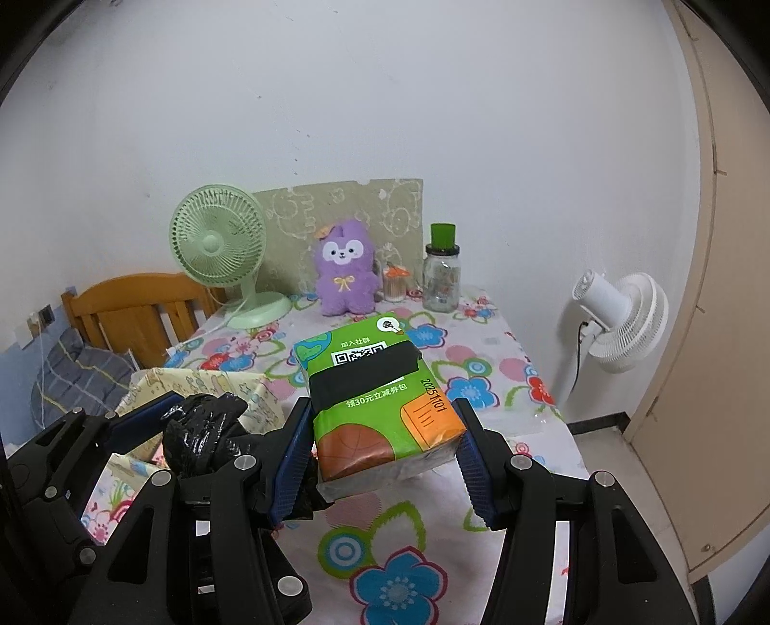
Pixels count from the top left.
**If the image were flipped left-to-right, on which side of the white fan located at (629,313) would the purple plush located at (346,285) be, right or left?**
right

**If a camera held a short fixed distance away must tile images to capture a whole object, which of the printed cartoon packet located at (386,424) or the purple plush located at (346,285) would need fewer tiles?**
the printed cartoon packet

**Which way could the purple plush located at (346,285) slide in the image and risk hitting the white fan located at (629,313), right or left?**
right

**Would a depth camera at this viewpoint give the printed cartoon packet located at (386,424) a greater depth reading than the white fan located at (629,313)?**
no

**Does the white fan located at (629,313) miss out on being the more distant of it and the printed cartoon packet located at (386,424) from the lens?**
no

